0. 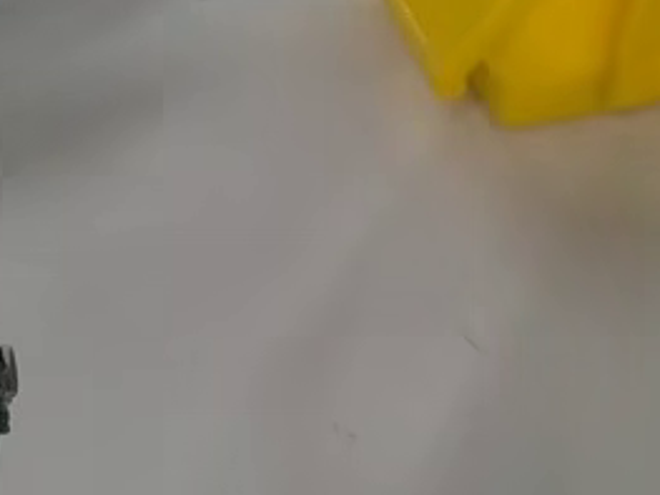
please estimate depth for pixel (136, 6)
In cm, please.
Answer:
33.0
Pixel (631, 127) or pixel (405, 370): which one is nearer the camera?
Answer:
pixel (405, 370)
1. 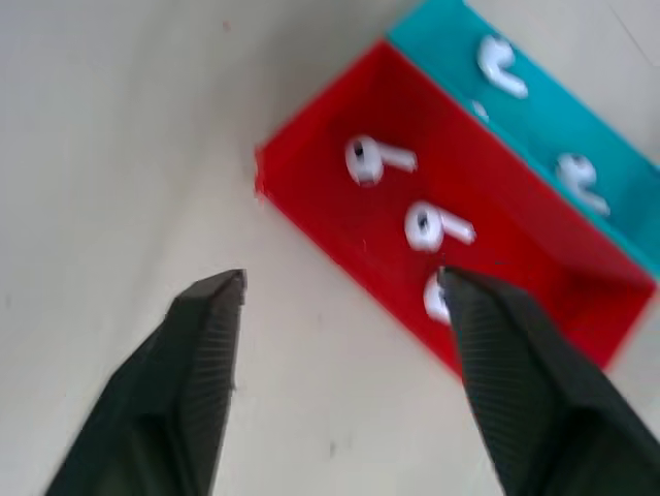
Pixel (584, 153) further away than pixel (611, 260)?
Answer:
yes
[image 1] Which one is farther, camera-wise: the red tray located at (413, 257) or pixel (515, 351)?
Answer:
red tray located at (413, 257)
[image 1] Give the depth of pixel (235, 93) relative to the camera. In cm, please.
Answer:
21.0
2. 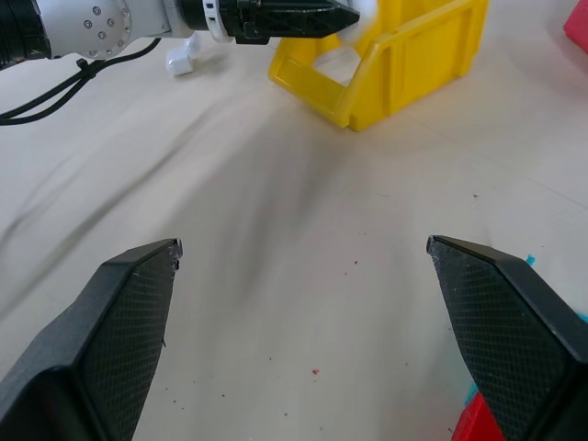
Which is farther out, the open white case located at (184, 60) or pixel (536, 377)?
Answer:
open white case located at (184, 60)
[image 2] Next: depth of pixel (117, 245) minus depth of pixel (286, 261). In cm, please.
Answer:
4.1
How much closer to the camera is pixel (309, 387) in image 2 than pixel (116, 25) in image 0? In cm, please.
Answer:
13.8
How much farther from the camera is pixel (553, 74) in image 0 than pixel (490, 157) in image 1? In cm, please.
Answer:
6.9
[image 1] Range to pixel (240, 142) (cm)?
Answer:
20.6
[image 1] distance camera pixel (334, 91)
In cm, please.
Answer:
18.5
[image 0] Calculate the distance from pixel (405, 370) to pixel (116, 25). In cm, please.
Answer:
16.7
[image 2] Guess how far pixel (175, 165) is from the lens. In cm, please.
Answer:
32.6
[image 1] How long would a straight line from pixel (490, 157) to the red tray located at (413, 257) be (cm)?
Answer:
5.9
